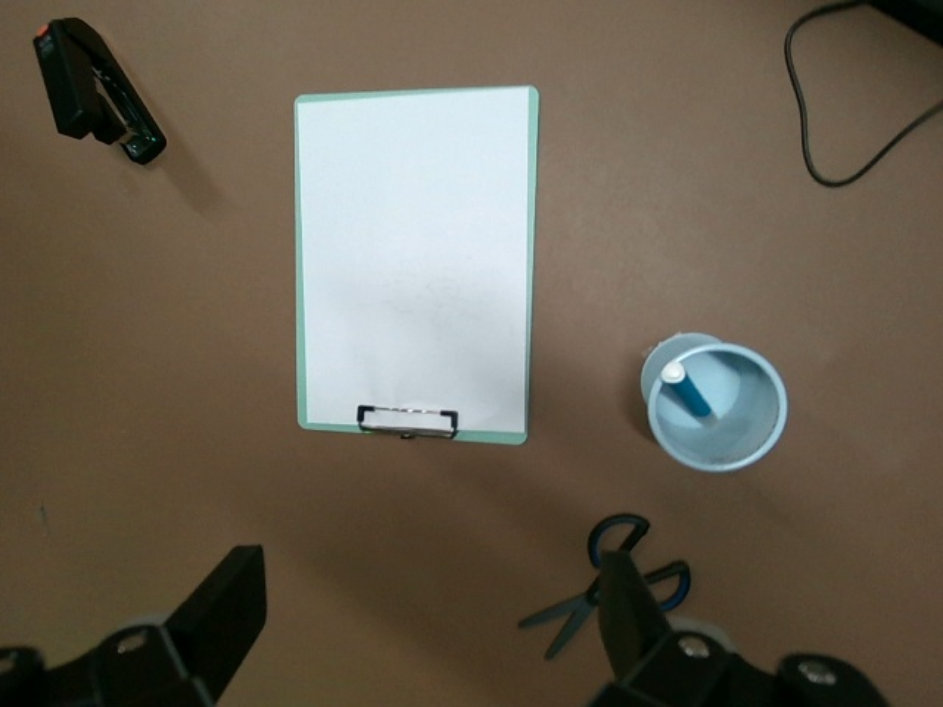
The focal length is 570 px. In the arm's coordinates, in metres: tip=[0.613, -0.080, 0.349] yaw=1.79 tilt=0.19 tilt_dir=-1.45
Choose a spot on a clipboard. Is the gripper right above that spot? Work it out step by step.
Clipboard: pixel (417, 180)
Going straight down, the gripper lands at: (532, 385)
Offset right in the picture ≈ -0.101 m
Offset up in the picture ≈ 0.182 m
Picture right, in the arm's axes = (cos(yaw), sin(yaw)) = (cos(1.79), sin(1.79)) = (-0.217, 0.976)
Picture up, in the arm's axes = (-sin(yaw), cos(yaw)) = (-0.976, -0.217)
Move = offset right × picture right + offset up × picture up = -0.101 × (-0.217, 0.976) + 0.182 × (-0.976, -0.217) = (-0.156, -0.138) m
Target = tip + move = (0.613, -0.080) + (-0.156, -0.138) = (0.457, -0.218) m
Distance to move = √((-0.156)² + (-0.138)²) = 0.208 m
Lined up (within 0.02 m)? 0.208 ≥ 0.02, so no
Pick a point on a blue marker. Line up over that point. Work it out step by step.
Blue marker: pixel (672, 374)
Going straight down, the gripper lands at: (532, 385)
Offset right in the picture ≈ 0.101 m
Offset up in the picture ≈ 0.027 m
Picture right, in the arm's axes = (cos(yaw), sin(yaw)) = (cos(1.79), sin(1.79)) = (-0.217, 0.976)
Picture up, in the arm's axes = (-sin(yaw), cos(yaw)) = (-0.976, -0.217)
Move = offset right × picture right + offset up × picture up = 0.101 × (-0.217, 0.976) + 0.027 × (-0.976, -0.217) = (-0.048, 0.093) m
Target = tip + move = (0.613, -0.080) + (-0.048, 0.093) = (0.565, 0.013) m
Distance to move = √((-0.048)² + 0.093²) = 0.105 m
Lined up already (within 0.02 m)? 0.105 ≥ 0.02, so no
